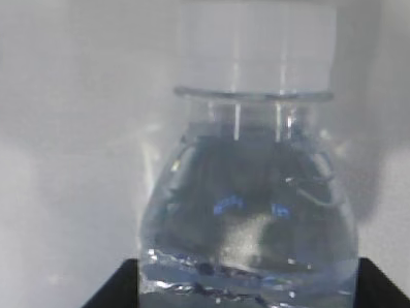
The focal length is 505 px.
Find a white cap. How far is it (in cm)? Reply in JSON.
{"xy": [256, 42], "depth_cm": 13.0}
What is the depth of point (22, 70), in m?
0.137
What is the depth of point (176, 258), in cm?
9.9
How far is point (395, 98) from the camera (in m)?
0.135
